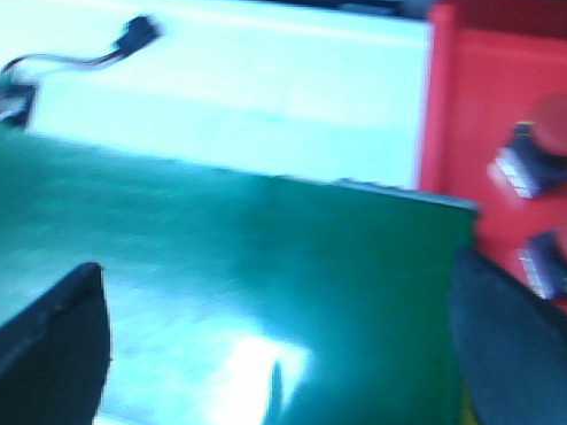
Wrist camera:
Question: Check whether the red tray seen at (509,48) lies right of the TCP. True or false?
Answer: true

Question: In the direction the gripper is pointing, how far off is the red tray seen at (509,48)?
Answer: about 32.7 centimeters

